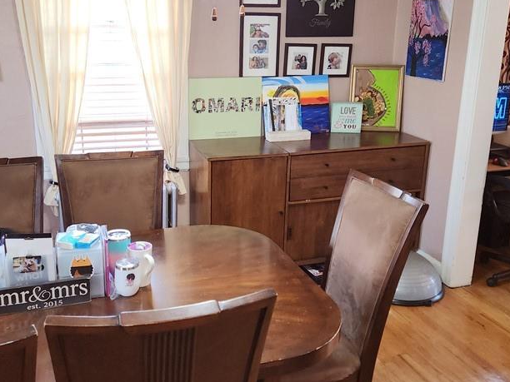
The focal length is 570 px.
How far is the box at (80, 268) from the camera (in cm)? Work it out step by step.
Edges: (98, 239), (98, 298)
Actual span ≈ 20.9 cm
Span in pixels = 298 − 239 = 59 px
Distance from the camera = focal length × actual span ÷ span in pixels = 570 × 20.9 ÷ 59 = 201.9 cm
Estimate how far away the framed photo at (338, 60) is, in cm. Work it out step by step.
Edges: (335, 43), (335, 77)
Actual span ≈ 23.9 cm
Span in pixels = 77 − 43 = 34 px
Distance from the camera = focal length × actual span ÷ span in pixels = 570 × 23.9 ÷ 34 = 400.7 cm
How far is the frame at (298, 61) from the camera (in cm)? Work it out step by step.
Edges: (284, 59), (316, 59)
Actual span ≈ 21.9 cm
Span in pixels = 316 − 284 = 32 px
Distance from the camera = focal length × actual span ÷ span in pixels = 570 × 21.9 ÷ 32 = 390.1 cm
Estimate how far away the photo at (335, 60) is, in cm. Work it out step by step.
Edges: (335, 43), (335, 77)
Actual span ≈ 23.9 cm
Span in pixels = 77 − 43 = 34 px
Distance from the camera = focal length × actual span ÷ span in pixels = 570 × 23.9 ÷ 34 = 400.7 cm
